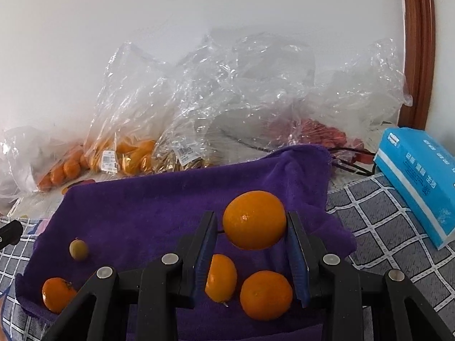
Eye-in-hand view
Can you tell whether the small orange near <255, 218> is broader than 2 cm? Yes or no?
Yes.

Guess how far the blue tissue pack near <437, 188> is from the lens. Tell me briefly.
Approximately 16.3 cm.

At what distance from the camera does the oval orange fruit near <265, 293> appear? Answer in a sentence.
It's roughly 13.7 cm from the lens.

